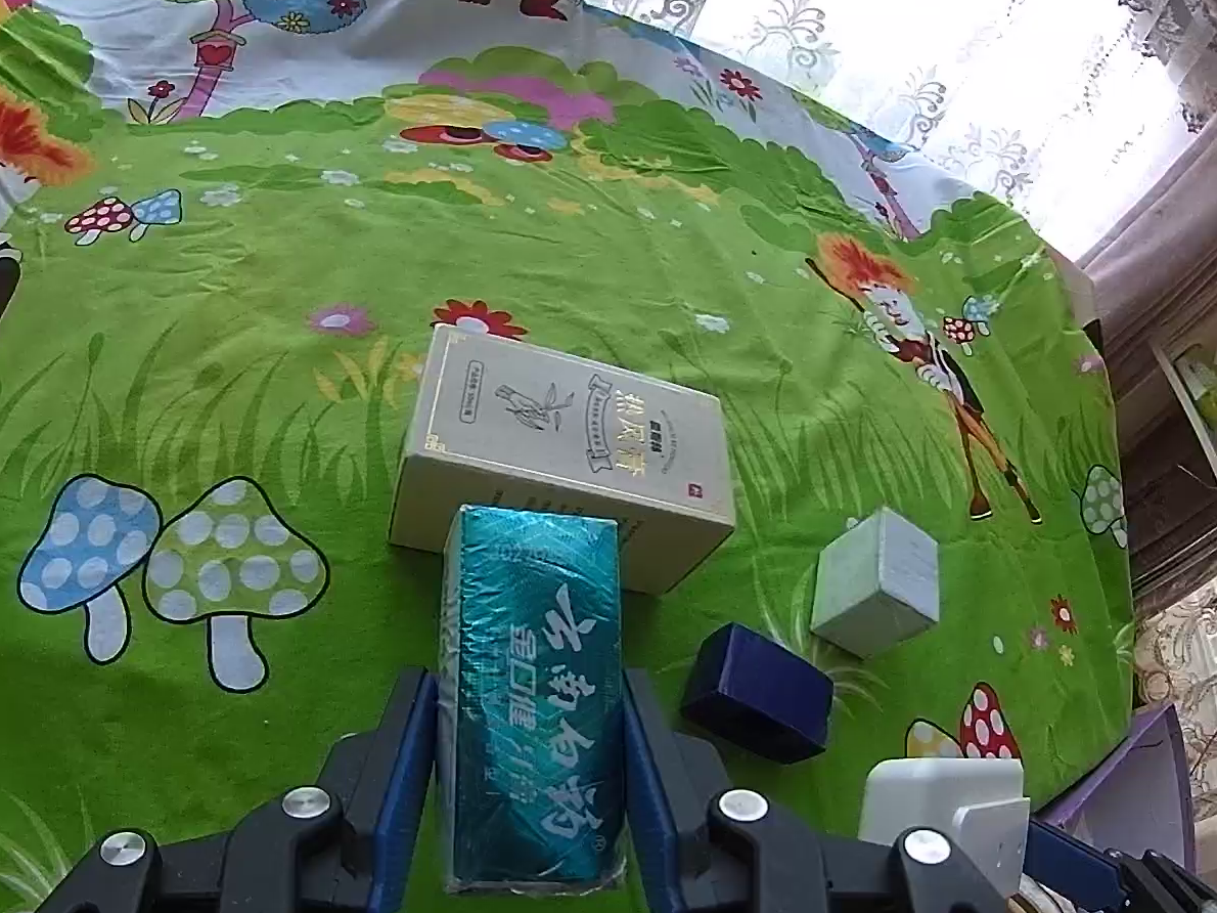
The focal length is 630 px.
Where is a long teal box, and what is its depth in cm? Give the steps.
Location: (532, 692)
Opposite edges: (442, 700), (623, 700)
Size in pixels = 623 - 442 = 181 px
Physical size ≈ 3.1 cm
Distance = focal length · physical size / size in pixels = 630 · 3.1 / 181 = 10.8 cm
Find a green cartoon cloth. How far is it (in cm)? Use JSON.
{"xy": [225, 385], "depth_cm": 20.8}
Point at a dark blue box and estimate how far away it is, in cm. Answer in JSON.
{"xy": [757, 707], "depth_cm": 17.8}
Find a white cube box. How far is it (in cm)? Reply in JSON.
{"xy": [880, 579], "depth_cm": 19.5}
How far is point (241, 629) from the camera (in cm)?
17.1
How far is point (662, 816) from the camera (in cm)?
7.7
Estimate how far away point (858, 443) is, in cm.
29.5
